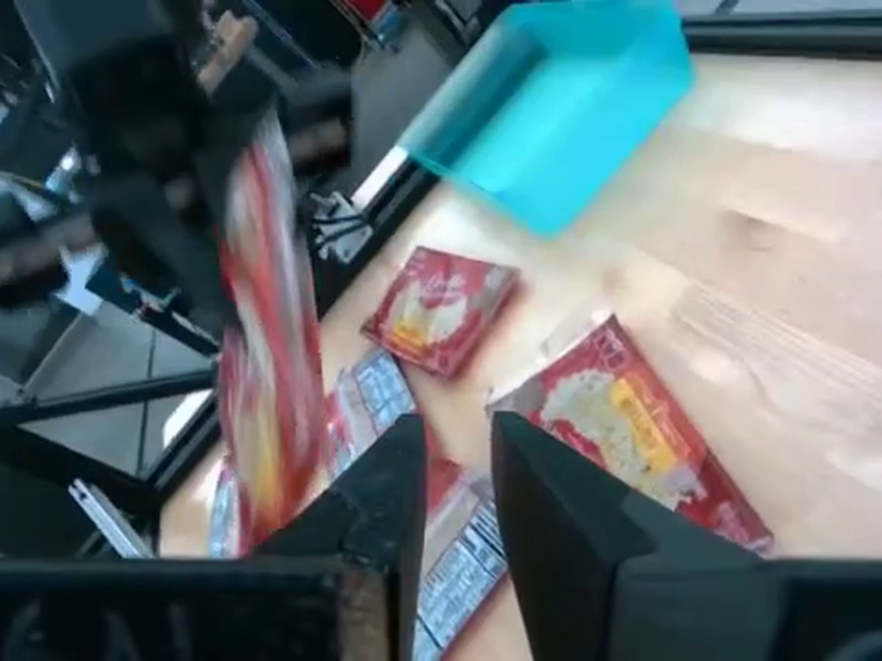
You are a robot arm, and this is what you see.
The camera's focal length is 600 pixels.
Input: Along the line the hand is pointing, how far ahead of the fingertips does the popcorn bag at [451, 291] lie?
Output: That'd be 395 mm.
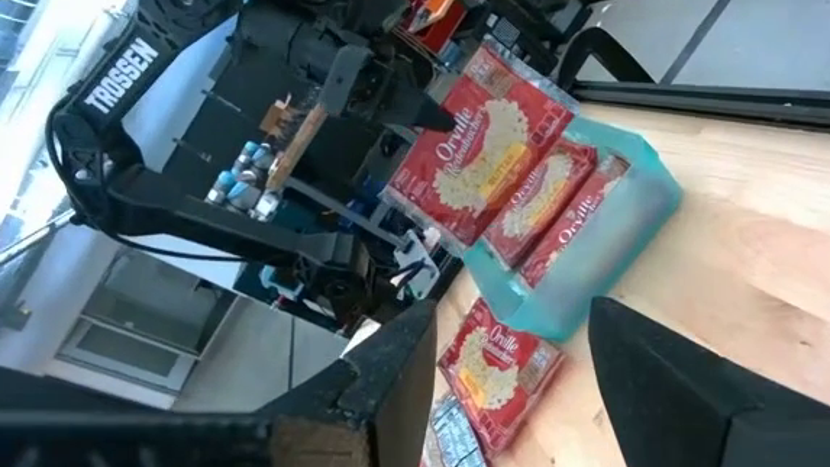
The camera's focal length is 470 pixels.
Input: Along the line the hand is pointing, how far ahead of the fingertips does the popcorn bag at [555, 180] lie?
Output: That'd be 412 mm.
